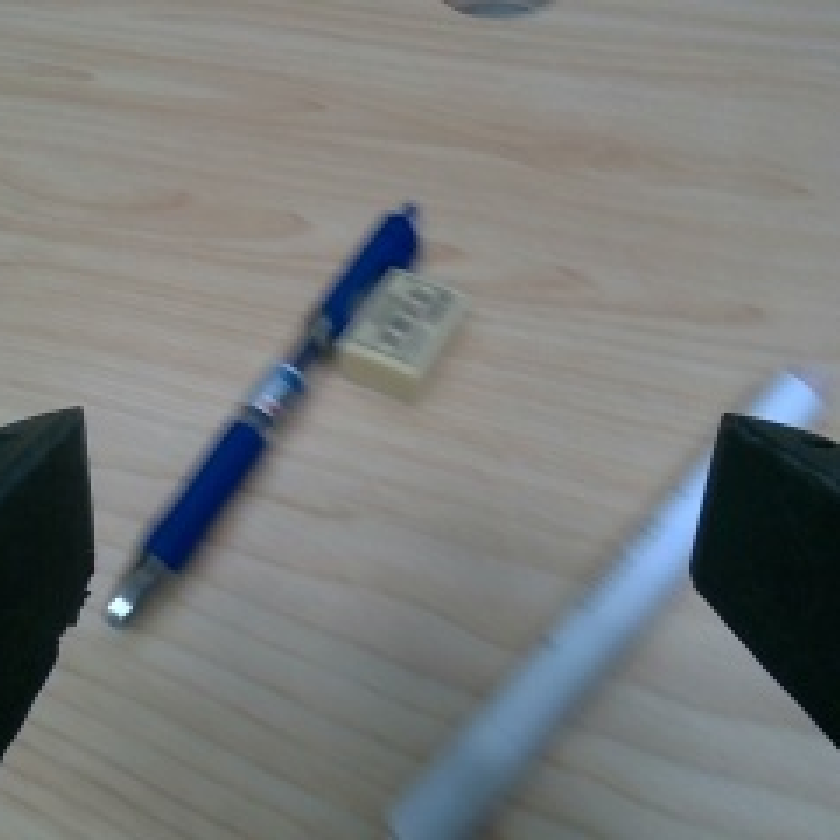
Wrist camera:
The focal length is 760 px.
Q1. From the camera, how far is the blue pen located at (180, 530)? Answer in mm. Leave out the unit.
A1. 168

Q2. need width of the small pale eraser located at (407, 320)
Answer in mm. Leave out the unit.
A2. 24

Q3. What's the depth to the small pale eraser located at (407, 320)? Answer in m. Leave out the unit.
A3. 0.195

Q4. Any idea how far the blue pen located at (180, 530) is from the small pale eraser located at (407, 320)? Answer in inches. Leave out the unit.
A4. 3.1

